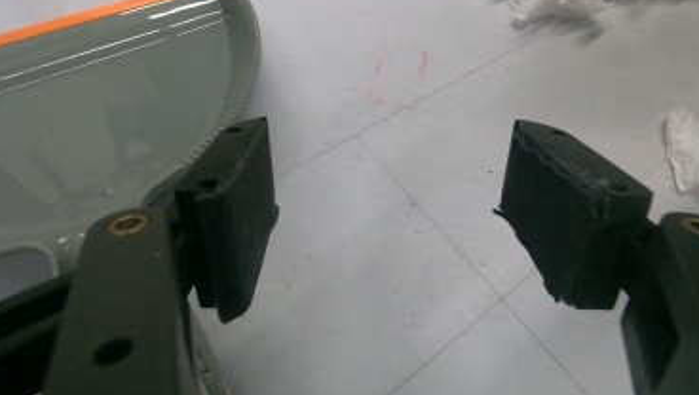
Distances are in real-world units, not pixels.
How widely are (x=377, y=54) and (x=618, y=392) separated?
181mm

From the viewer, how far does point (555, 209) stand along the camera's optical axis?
8.8cm

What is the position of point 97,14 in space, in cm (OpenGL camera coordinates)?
(-13.0, 9.5, -21.4)

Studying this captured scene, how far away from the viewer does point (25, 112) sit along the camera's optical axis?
0.187 meters

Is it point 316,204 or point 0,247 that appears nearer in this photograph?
point 0,247

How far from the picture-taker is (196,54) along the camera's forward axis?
0.689ft

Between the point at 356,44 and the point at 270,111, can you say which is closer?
the point at 270,111

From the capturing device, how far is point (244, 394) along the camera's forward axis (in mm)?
135

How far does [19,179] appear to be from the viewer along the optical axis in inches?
6.75

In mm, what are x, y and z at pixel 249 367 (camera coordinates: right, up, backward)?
(-33, -56, -139)

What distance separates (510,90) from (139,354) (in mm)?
203

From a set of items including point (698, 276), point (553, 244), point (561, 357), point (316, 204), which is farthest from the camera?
point (316, 204)

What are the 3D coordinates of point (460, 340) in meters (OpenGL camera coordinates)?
(0.039, -0.051, -0.145)

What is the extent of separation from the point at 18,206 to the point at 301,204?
11.0 centimetres

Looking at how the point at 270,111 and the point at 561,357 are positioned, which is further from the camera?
the point at 270,111

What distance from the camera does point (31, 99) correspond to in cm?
19.1

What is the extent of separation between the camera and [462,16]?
0.770ft

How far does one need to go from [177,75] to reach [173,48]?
19 mm

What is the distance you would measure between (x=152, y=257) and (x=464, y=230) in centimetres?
12.6

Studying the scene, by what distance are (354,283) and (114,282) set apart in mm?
100

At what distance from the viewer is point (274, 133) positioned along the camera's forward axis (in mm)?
188

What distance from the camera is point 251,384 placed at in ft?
0.447

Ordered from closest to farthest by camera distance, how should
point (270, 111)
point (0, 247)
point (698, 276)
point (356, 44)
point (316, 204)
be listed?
point (698, 276) → point (0, 247) → point (316, 204) → point (270, 111) → point (356, 44)
